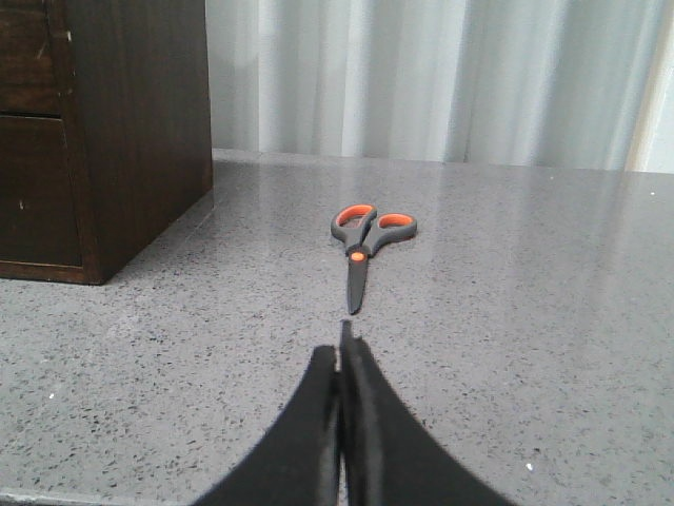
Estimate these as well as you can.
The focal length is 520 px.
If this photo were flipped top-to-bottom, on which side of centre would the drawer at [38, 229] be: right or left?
Left

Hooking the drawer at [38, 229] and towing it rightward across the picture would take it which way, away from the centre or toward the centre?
Toward the centre

